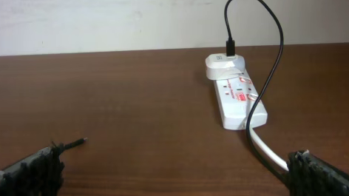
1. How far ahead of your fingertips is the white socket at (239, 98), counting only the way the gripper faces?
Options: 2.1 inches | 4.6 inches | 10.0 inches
10.0 inches
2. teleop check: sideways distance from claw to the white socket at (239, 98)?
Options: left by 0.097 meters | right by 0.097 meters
right by 0.097 meters
